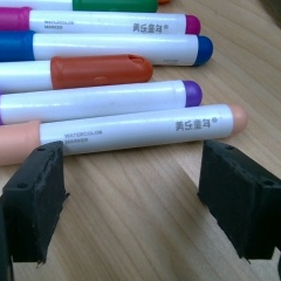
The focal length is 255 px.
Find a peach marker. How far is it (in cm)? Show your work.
Location: (80, 137)
Edge pixels: (82, 120), (86, 151)
Size in the image = sqrt((86 - 82)^2 + (151 - 120)^2) = 31 px
Real size ≈ 1.4 cm
Depth = focal length * real size / size in the image = 255 * 1.4 / 31 = 11.5 cm
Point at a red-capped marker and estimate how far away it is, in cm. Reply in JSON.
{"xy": [8, 74], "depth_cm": 11.8}
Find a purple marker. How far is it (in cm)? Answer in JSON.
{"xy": [39, 106], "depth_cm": 11.1}
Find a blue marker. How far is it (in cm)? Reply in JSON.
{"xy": [74, 47], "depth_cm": 12.6}
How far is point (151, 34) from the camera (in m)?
0.13
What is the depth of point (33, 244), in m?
0.06
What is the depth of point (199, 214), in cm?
10.5
